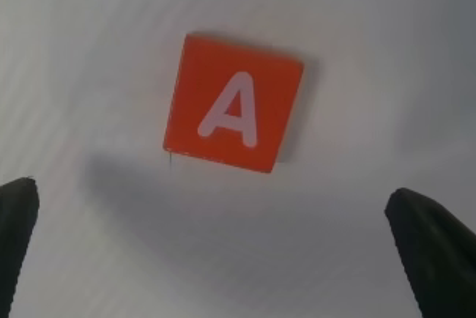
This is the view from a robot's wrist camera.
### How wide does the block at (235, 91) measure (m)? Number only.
0.030

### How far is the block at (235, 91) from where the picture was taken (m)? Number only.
0.119

